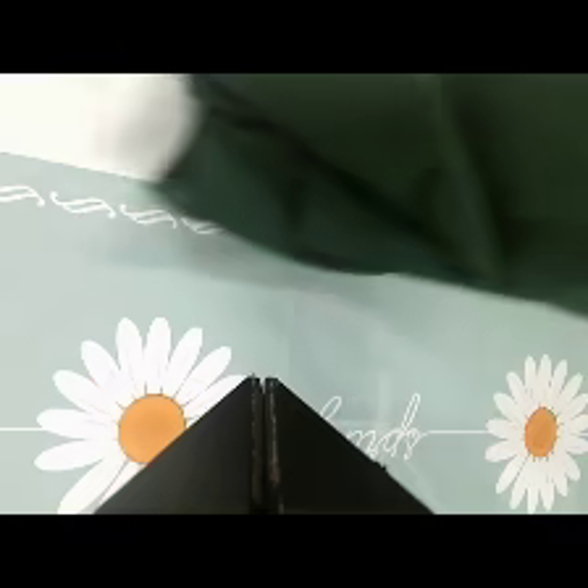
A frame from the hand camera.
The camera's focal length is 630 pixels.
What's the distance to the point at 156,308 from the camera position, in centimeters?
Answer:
approximately 33.8 centimeters
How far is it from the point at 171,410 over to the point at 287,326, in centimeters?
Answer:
approximately 8.5 centimeters
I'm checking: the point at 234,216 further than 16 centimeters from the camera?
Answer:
yes
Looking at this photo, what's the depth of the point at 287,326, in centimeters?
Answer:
approximately 37.8 centimeters
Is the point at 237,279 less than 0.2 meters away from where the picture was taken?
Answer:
no
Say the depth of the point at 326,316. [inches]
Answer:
approximately 15.4 inches
